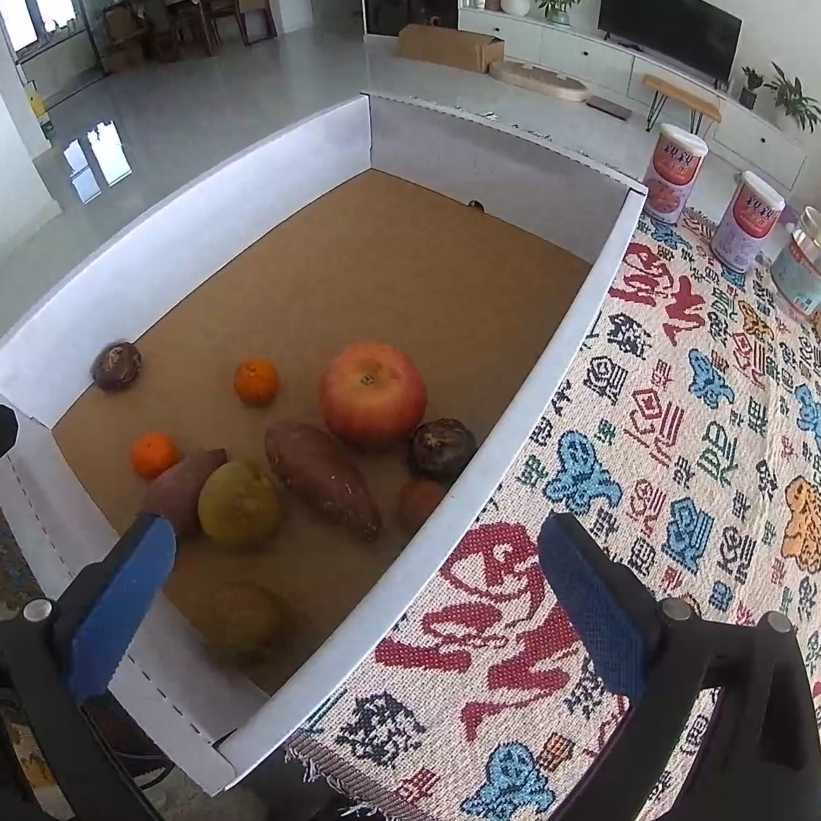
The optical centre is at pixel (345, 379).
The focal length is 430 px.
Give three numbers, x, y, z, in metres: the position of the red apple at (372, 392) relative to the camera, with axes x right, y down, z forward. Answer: (0.011, 0.000, 0.246)
